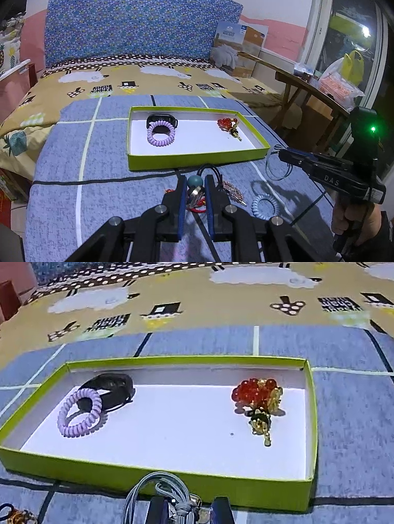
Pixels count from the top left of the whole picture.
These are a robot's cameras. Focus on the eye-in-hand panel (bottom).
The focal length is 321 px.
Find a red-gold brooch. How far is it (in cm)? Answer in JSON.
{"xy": [256, 399], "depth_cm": 27.2}
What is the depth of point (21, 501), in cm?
24.4
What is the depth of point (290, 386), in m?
0.30
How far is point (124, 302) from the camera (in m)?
0.85
